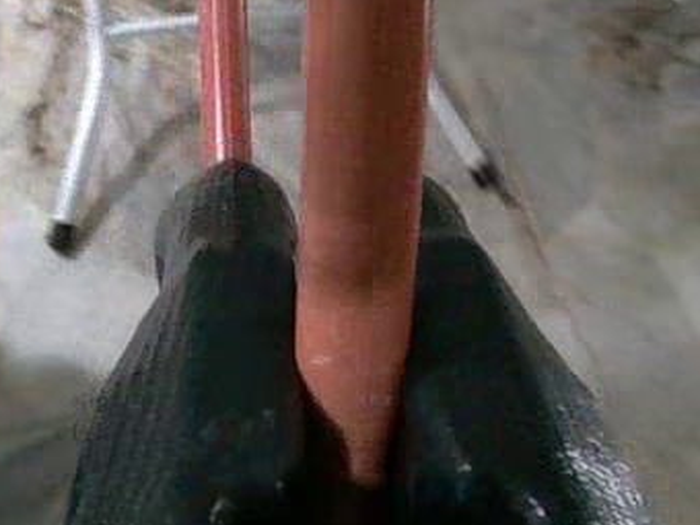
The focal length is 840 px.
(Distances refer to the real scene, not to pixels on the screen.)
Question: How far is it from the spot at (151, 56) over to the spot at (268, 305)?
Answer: around 107.4 centimetres

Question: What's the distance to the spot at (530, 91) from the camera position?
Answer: around 110.1 centimetres

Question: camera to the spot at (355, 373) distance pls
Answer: around 6.3 centimetres

